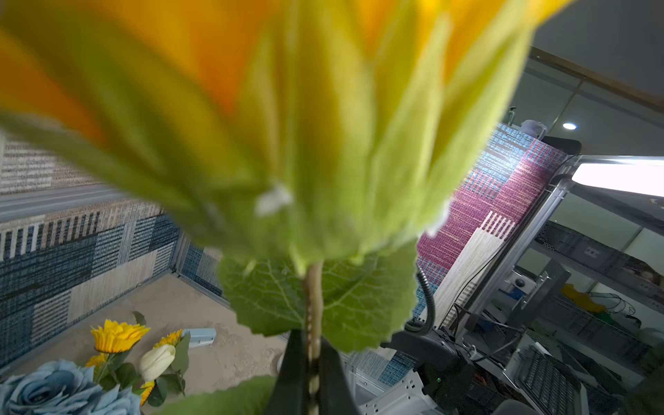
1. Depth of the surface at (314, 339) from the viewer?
78 mm
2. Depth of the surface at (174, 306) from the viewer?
790 mm
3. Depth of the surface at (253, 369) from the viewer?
724 mm
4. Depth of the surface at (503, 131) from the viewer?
662 mm
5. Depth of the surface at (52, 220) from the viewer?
489 mm
